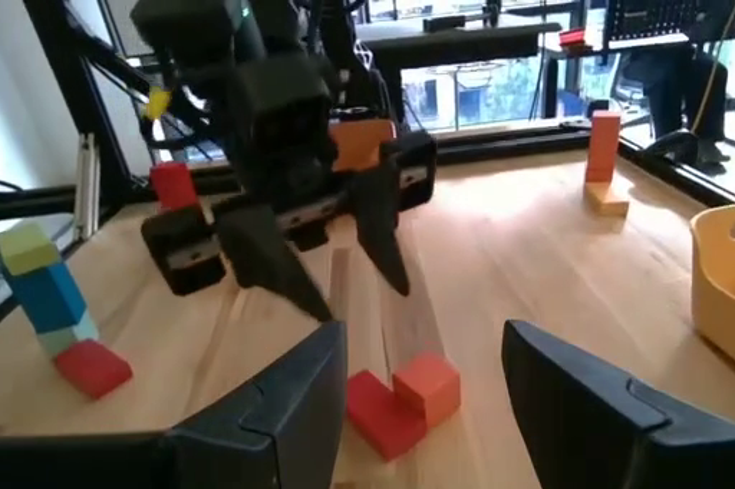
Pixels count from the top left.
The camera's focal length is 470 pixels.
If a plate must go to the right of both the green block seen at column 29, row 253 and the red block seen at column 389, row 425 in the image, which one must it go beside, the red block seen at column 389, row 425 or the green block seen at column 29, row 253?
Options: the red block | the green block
the red block
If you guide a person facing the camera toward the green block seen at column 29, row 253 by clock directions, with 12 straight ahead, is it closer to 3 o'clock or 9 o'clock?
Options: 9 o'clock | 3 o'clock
3 o'clock
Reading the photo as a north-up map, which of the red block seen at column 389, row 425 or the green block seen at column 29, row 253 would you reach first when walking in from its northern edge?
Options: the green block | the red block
the green block
